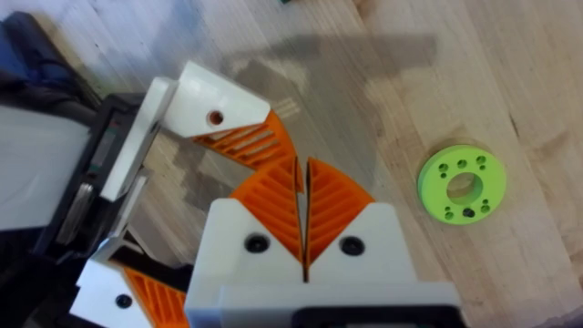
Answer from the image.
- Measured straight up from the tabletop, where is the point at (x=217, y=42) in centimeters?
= 0.0
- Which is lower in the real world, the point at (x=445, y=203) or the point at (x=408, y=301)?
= point at (x=445, y=203)
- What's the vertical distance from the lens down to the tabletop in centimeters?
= 35.6
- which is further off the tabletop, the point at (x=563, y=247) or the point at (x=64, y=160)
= point at (x=64, y=160)
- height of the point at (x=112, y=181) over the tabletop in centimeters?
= 19.5
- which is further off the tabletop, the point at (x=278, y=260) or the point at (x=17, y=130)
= point at (x=278, y=260)
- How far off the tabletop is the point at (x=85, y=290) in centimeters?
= 18.8
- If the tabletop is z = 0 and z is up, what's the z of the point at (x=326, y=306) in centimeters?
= 29.6
